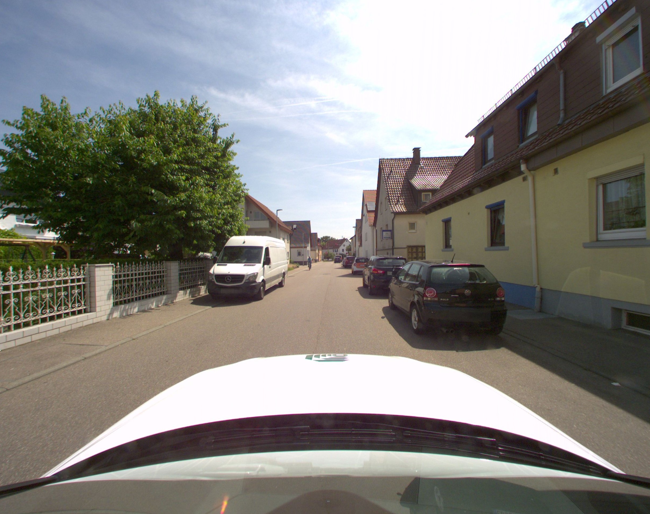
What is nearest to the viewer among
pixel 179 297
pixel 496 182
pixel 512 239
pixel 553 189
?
pixel 553 189

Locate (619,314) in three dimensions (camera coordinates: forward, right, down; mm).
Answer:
(4870, 5459, 1056)

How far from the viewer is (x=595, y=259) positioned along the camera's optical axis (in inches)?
200

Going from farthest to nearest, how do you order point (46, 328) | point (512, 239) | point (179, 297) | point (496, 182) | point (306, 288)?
1. point (306, 288)
2. point (179, 297)
3. point (496, 182)
4. point (512, 239)
5. point (46, 328)

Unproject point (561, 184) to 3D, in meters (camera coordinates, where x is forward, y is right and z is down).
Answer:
(5.76, 5.20, -1.58)

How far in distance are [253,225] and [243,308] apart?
85.0 feet

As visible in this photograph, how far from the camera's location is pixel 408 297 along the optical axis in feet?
16.5

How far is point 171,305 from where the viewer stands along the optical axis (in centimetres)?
869

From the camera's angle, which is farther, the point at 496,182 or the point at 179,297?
the point at 179,297

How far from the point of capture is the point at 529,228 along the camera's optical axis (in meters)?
6.78

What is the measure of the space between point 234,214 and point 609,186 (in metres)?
12.3

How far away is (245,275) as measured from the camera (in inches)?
364

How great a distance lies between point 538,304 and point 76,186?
12.5 m

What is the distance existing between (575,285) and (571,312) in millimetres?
583

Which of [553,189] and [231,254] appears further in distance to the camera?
[231,254]

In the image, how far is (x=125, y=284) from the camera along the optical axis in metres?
7.40

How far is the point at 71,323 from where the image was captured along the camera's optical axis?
18.4ft

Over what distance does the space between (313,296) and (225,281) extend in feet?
10.9

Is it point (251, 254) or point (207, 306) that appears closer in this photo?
point (207, 306)

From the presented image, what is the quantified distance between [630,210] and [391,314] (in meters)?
4.86

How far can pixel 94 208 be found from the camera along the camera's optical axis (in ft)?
25.1

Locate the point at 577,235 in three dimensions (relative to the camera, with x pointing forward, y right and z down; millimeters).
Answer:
(5416, 5234, -438)

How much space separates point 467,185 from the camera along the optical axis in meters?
9.02
